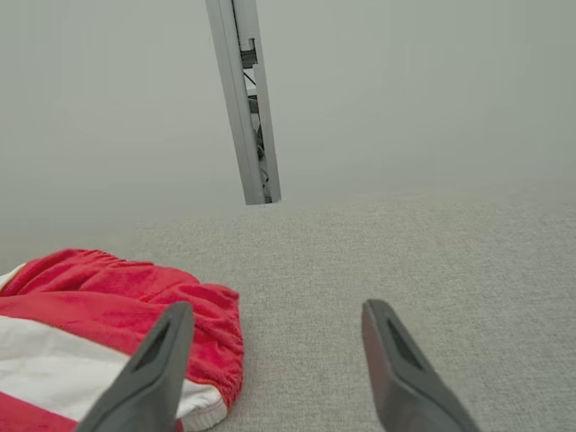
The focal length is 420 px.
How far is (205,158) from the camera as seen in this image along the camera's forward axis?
0.73 m

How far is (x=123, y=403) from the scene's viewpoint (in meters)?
0.07

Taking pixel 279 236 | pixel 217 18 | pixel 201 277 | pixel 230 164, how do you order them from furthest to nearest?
pixel 230 164
pixel 217 18
pixel 279 236
pixel 201 277

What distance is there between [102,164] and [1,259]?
36.0cm

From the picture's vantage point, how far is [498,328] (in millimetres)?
238

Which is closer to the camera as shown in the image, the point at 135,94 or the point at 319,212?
the point at 319,212

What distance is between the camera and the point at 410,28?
0.65 meters

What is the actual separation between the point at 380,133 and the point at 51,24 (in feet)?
1.72

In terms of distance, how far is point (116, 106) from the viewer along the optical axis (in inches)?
27.33

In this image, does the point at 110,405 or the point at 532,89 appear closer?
the point at 110,405

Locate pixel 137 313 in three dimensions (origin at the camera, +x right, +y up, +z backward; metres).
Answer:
(-0.074, -0.047, -0.200)

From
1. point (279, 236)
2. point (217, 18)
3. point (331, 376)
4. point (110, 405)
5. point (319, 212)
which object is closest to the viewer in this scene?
point (110, 405)

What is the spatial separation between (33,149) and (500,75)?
75.6 centimetres

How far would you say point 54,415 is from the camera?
166 mm

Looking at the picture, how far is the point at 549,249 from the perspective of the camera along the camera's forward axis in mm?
310

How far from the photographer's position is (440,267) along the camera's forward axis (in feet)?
0.98

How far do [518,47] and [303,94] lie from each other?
1.035 ft

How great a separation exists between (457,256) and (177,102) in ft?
1.73

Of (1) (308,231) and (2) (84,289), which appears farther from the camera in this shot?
(1) (308,231)

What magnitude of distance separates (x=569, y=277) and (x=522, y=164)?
50.0cm

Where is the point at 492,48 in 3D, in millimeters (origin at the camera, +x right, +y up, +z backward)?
(294, 240, -654)

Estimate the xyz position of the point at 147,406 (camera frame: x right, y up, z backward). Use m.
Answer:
(-0.026, -0.035, -0.072)

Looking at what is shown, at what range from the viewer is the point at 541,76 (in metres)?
0.67
